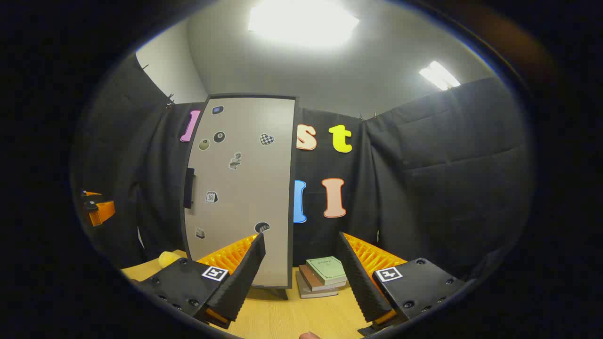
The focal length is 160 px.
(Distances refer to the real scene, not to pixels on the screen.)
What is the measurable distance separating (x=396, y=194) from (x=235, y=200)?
83.7 centimetres

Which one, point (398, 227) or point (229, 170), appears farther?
point (398, 227)

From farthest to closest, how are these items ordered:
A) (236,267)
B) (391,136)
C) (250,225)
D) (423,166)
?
(391,136) → (423,166) → (250,225) → (236,267)

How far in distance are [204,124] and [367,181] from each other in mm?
990

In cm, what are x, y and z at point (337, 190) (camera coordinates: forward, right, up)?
(107.3, 25.4, -14.8)

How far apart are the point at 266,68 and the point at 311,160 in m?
2.018

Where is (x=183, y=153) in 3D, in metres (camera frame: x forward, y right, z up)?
(0.810, -0.842, 0.155)

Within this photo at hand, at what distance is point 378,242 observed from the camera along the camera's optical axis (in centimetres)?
76.2

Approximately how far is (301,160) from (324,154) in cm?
19.8

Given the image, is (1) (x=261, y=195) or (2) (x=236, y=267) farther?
(1) (x=261, y=195)

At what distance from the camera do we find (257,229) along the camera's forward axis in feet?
1.368

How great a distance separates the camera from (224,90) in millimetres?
2136

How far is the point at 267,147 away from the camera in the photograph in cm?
46.6

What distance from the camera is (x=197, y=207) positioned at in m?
0.395

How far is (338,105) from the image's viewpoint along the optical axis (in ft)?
8.629

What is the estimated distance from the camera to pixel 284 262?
1.342 feet

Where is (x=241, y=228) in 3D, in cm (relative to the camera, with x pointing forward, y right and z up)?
(41.1, -18.7, -19.5)

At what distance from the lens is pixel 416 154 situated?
687mm

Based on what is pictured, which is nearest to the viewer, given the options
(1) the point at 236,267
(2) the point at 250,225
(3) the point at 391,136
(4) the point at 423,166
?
(1) the point at 236,267

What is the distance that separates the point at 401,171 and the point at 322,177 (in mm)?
579

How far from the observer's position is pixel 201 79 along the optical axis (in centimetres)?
168.0

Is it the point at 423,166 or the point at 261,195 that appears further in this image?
the point at 423,166

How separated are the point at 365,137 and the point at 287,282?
3.685ft
